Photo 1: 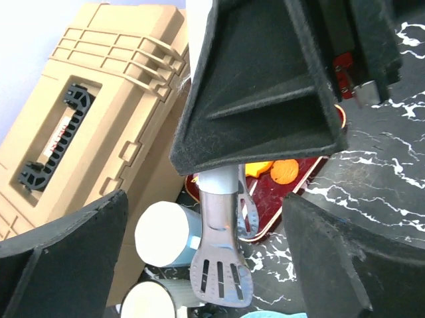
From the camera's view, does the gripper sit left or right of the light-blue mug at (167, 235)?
Right.

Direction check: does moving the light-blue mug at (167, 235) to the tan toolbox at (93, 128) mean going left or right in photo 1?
Left.

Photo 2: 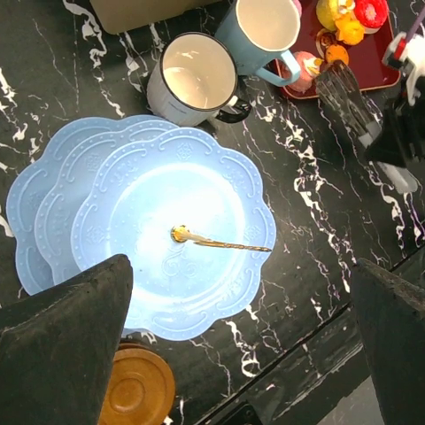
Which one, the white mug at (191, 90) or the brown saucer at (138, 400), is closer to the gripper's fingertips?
The white mug.

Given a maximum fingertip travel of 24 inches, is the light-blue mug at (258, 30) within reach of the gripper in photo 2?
Yes.

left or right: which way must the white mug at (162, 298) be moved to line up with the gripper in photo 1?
Right.

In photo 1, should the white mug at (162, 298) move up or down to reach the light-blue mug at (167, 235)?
Up.

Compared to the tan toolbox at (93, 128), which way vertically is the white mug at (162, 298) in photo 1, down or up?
Down.

